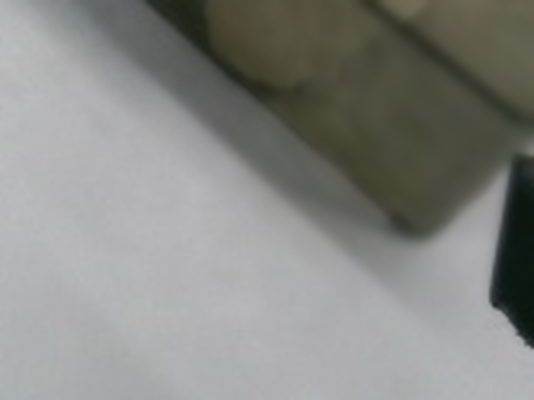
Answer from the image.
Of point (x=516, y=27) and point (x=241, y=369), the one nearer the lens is point (x=241, y=369).
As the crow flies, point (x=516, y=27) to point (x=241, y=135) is 0.123 m.
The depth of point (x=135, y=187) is 0.229 m.
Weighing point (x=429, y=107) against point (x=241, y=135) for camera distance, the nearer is point (x=429, y=107).
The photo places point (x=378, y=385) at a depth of 0.216 m.
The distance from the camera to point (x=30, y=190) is 0.222 m.
